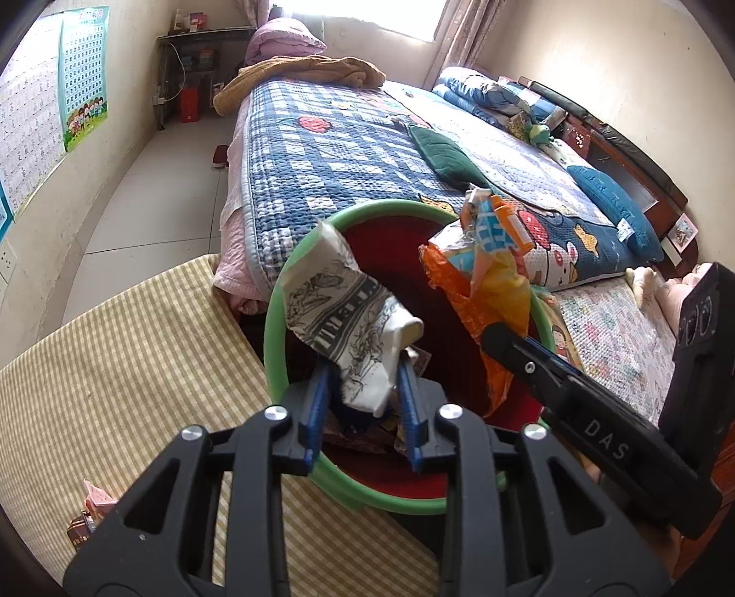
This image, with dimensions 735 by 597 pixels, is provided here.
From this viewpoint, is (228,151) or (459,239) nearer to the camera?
(459,239)

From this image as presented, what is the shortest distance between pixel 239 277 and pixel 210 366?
0.094 meters

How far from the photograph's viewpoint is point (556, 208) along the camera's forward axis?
27.89 inches

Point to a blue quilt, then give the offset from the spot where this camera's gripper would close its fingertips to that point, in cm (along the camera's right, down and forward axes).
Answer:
(331,152), offset (-6.2, -28.3, 34.2)

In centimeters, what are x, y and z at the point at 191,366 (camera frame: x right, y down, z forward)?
(-16.5, 7.4, 22.5)

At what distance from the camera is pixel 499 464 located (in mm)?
61

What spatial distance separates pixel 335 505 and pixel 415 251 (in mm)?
248

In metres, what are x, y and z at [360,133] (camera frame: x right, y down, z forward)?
(-0.012, -0.361, 0.592)

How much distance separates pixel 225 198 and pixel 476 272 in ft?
3.915

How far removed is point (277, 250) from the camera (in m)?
0.276

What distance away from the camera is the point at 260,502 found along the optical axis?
4.3cm

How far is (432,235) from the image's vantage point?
0.257 m

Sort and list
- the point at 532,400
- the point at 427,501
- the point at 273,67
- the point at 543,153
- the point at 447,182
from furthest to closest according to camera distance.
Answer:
the point at 543,153 > the point at 273,67 > the point at 447,182 > the point at 532,400 > the point at 427,501

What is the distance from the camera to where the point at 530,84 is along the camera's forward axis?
164.4 centimetres

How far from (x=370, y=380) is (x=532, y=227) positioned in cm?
62.1

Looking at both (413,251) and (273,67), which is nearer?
(413,251)

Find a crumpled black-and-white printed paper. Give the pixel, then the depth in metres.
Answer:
(348, 316), 0.115 metres

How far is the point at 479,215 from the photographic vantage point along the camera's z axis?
5.83 inches

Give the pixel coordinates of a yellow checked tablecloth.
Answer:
(115, 367)

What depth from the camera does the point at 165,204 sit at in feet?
3.167
